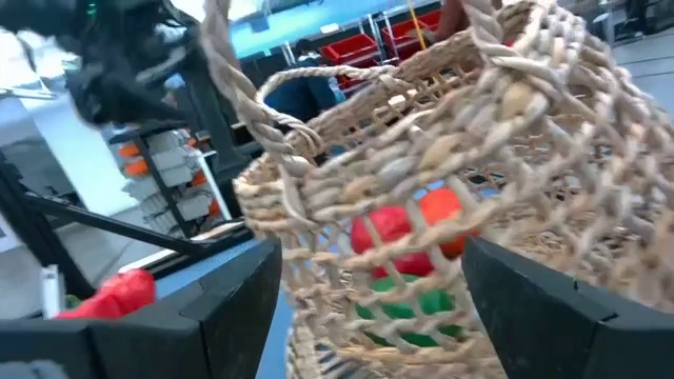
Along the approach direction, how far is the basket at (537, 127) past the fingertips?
5.0 centimeters
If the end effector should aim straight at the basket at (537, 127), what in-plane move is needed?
right 7.4 centimeters / up 3.0 centimeters
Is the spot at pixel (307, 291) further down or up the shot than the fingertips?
down
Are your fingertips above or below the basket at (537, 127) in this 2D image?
below
